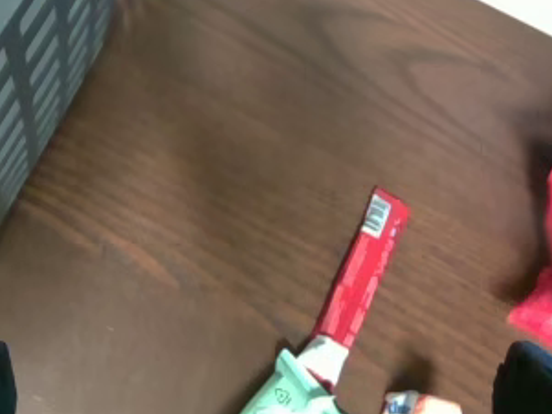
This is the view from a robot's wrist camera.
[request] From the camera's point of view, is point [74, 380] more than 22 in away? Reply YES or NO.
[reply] NO
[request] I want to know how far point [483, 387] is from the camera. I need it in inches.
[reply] 17.7 in
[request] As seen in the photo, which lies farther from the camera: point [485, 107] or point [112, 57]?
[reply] point [485, 107]
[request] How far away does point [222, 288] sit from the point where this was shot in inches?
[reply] 16.6 in
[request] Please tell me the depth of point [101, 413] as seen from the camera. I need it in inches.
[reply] 15.1 in
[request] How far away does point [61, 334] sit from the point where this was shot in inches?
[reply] 15.3 in
